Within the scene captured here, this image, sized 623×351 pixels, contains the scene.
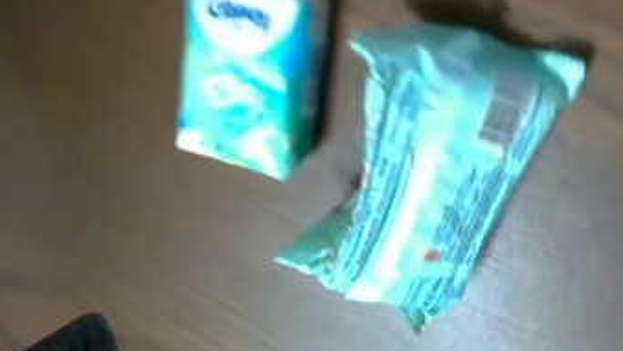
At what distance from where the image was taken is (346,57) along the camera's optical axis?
0.244 meters

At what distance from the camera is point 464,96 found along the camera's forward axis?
193 mm

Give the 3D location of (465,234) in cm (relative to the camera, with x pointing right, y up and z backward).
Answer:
(5.7, -2.2, -21.4)

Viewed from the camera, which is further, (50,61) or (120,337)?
(120,337)

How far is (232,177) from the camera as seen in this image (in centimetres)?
28.9

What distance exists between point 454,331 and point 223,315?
0.121 m

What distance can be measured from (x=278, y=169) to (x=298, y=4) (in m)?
0.066

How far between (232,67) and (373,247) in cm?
8.8

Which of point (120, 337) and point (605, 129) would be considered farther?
point (120, 337)

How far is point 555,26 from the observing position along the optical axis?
7.90 inches

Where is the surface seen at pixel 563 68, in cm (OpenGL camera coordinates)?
(8.8, 3.7, -19.6)

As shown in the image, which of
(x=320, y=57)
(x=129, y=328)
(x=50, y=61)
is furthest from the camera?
(x=129, y=328)

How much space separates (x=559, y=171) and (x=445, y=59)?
65mm

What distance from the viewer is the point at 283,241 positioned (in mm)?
285

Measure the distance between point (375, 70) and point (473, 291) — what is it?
0.355ft

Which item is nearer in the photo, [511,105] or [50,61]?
[511,105]

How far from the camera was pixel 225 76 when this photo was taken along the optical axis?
0.237 meters

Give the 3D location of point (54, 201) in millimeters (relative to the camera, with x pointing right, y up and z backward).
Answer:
(-137, -13, -350)

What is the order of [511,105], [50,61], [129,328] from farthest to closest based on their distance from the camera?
[129,328] > [50,61] > [511,105]

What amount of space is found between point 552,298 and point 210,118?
155 mm

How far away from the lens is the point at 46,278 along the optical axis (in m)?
0.372

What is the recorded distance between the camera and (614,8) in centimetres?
18.9

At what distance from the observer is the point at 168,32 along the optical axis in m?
0.282
